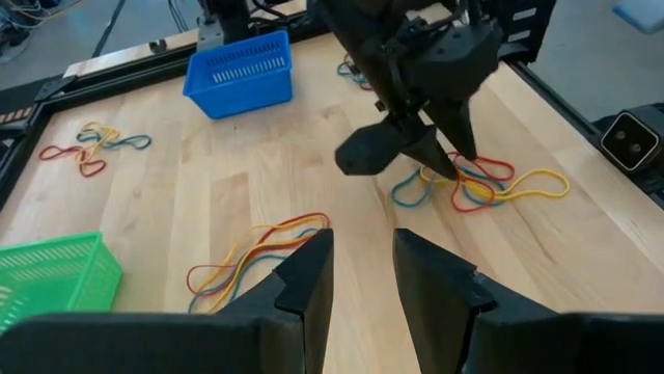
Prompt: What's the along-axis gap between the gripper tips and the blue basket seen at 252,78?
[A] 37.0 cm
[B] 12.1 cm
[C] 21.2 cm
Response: [A] 37.0 cm

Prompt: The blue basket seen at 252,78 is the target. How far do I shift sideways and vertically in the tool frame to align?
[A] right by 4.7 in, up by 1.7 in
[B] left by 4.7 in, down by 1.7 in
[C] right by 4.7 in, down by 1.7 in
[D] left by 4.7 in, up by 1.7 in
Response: [D] left by 4.7 in, up by 1.7 in

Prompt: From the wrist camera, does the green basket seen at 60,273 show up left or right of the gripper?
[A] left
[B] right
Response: [A] left

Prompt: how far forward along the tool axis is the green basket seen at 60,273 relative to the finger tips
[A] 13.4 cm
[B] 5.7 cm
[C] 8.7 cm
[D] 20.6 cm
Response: [D] 20.6 cm

